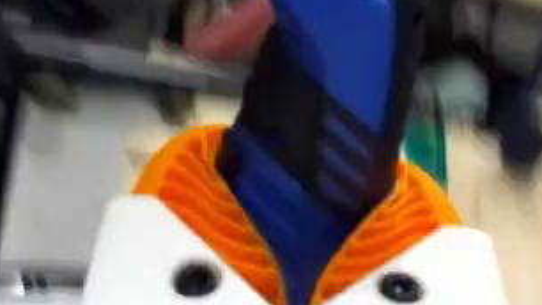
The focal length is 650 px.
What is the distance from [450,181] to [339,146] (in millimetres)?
711

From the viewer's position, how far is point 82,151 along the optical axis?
1.113 feet

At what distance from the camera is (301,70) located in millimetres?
165

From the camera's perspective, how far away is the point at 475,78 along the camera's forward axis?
1.194 metres

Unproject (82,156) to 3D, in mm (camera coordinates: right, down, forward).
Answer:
(-98, 2, 340)

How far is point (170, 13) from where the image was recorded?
105.6cm

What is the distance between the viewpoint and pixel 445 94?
114.4cm

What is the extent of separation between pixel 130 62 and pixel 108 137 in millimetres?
42

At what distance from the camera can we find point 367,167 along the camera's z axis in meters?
0.164

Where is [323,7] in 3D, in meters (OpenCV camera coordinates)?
(0.013, -0.036, 0.161)

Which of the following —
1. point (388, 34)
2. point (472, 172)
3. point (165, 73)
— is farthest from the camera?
point (472, 172)

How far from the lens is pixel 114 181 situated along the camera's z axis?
0.348 metres

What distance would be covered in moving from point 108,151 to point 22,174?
0.145ft

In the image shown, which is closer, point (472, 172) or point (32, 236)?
point (32, 236)

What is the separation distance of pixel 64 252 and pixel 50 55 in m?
0.105

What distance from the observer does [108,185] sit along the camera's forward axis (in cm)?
34.8

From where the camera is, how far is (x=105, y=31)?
3.244 ft

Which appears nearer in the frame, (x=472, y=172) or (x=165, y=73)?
(x=165, y=73)

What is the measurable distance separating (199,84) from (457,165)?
61.4 cm

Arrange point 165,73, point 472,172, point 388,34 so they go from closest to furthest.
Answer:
point 388,34 < point 165,73 < point 472,172

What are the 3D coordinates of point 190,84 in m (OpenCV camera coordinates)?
(-0.042, -0.036, 0.339)

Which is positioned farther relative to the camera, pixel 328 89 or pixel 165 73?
pixel 165 73

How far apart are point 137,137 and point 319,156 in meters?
0.199
